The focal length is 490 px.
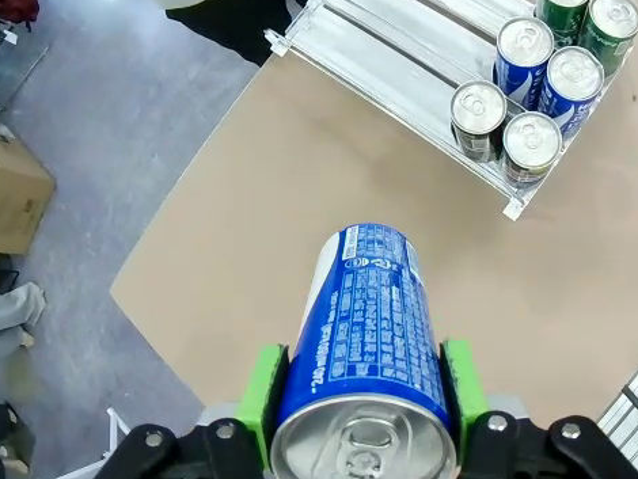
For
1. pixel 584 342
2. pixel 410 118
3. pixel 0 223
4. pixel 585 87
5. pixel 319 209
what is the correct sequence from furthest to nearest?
pixel 0 223
pixel 319 209
pixel 410 118
pixel 584 342
pixel 585 87

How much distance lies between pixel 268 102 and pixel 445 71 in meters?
0.228

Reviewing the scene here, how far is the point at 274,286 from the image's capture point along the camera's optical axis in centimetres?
59.2

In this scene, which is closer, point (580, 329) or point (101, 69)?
point (580, 329)

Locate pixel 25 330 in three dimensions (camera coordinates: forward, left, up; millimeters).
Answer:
(1876, 1306, -412)

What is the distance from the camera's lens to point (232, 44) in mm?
818

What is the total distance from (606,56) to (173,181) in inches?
60.62

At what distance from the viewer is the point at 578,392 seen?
1.542 feet

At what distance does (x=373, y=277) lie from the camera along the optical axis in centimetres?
16.4

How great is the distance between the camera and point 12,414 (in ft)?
6.211

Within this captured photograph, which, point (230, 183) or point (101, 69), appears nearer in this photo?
point (230, 183)

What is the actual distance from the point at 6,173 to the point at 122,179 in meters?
0.493

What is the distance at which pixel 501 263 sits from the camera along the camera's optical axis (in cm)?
50.7

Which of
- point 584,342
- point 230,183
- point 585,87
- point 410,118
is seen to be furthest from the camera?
point 230,183

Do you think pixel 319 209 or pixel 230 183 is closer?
pixel 319 209

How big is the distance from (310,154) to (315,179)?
0.108ft

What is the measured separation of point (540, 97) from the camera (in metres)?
0.420

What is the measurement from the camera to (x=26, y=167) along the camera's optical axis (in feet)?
5.869

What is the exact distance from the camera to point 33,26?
2126mm

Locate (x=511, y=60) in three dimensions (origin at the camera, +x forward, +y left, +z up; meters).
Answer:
(0.380, -0.164, 0.155)

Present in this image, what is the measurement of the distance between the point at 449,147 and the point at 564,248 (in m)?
0.169

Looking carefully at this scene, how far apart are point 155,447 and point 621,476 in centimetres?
10.0

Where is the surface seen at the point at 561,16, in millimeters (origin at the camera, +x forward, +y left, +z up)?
(383, -223, 207)
